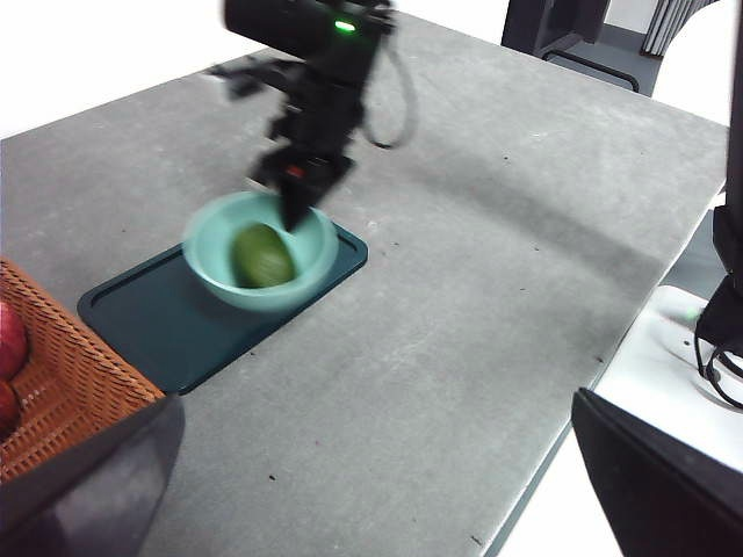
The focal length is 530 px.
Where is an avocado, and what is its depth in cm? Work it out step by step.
Position in the image: (264, 257)
Edges: (233, 268), (285, 247)
Apparent size = sqrt((285 - 233)**2 + (268 - 247)**2) = 56 px
Actual size ~ 5.6 cm
Distance from the camera = focal length * actual size / apparent size = 530 * 5.6 / 56 = 53.0 cm
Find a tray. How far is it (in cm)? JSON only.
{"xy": [175, 326], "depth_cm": 50.9}
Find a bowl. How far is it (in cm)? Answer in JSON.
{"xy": [304, 270], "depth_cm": 53.4}
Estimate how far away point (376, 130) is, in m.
0.81
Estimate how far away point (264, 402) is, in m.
0.46
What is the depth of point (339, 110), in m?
0.45
